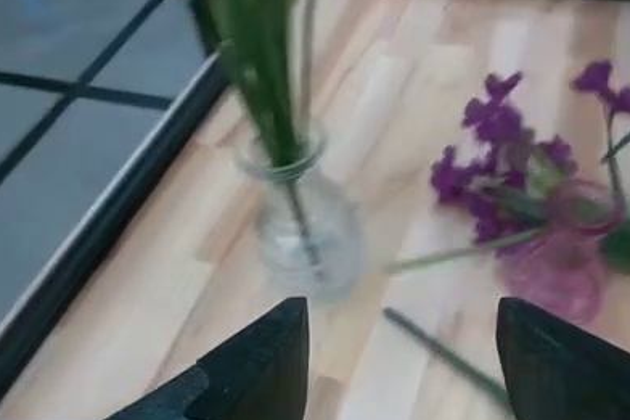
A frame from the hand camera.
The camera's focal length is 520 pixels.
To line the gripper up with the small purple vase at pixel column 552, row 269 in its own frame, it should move 103 mm right and 67 mm down.
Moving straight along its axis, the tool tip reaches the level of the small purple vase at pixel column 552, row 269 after 181 mm.
